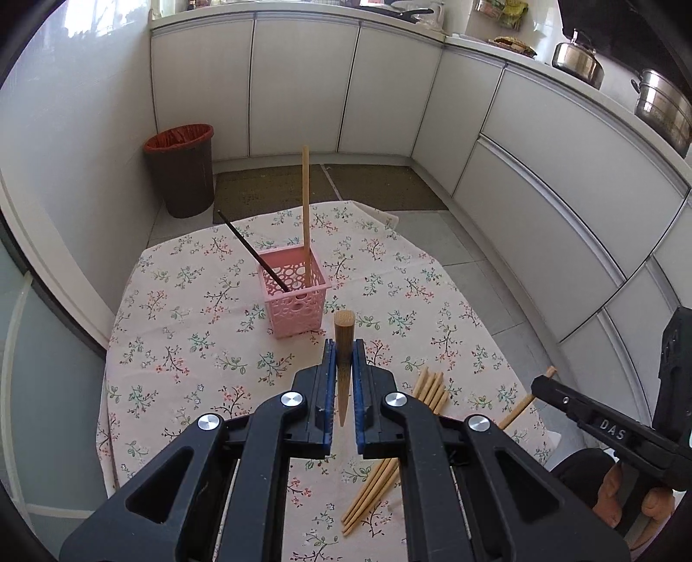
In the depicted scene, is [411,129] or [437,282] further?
[411,129]

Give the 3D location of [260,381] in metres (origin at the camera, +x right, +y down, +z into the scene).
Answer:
(-0.110, 0.126, 0.312)

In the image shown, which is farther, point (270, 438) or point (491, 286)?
point (491, 286)

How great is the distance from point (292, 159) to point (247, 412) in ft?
3.646

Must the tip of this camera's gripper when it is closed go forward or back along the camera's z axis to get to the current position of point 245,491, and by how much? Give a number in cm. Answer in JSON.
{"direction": "back", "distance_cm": 8.8}

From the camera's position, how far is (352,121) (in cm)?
102.8

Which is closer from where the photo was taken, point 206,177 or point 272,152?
point 206,177

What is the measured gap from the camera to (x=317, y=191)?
1052 millimetres

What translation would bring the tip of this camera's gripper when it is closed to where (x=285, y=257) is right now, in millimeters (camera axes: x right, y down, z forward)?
(-78, -68, 203)

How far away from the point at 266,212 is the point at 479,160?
0.828 meters

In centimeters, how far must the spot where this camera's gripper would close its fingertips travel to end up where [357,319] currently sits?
26.7

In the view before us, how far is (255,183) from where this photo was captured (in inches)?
40.26

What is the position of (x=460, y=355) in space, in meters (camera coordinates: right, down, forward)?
(0.178, 0.113, 0.380)

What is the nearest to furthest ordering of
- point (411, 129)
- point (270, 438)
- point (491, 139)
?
point (270, 438), point (491, 139), point (411, 129)

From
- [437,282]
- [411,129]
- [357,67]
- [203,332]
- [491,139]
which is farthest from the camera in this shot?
[411,129]

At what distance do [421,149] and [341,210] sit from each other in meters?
0.900

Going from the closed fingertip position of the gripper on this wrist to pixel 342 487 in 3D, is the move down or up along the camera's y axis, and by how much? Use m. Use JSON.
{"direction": "down", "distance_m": 0.203}

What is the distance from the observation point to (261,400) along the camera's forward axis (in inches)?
11.68

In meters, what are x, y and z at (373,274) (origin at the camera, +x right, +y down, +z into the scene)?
(0.046, -0.015, 0.458)

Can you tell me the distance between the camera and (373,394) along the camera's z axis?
82 mm

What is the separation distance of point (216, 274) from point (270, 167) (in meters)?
0.893

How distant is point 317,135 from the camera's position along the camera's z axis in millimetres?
1041

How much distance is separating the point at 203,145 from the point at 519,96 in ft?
3.475

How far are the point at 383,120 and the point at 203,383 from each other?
1.217 m

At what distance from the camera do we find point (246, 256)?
43.0 cm

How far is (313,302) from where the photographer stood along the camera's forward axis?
318 mm

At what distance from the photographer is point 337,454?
0.270m
